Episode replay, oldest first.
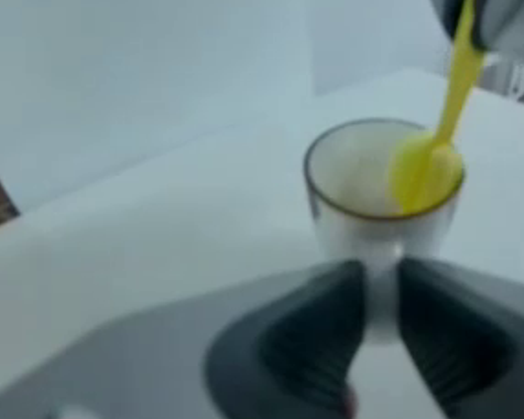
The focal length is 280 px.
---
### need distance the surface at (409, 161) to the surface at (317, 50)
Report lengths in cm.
51.5 centimetres

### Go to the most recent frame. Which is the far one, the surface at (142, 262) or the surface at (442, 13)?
the surface at (142, 262)

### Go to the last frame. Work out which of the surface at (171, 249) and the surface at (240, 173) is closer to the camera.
the surface at (171, 249)

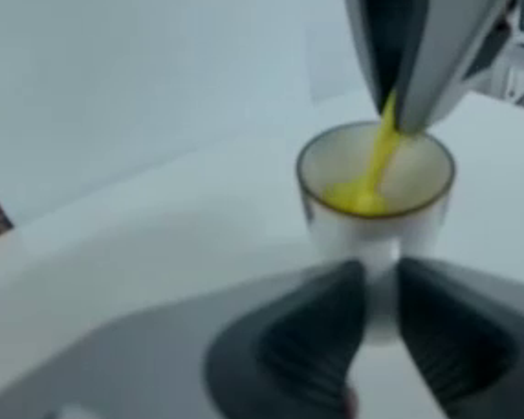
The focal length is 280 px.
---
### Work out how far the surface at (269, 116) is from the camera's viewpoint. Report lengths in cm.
37.1 centimetres

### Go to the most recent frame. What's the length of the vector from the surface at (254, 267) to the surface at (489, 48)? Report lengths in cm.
19.7 centimetres

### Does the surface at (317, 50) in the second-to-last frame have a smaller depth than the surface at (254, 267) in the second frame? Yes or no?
no

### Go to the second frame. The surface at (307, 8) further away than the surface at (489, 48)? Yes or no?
yes

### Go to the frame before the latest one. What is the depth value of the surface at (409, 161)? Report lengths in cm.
11.6 centimetres

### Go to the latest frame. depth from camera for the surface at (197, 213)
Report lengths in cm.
26.8 centimetres

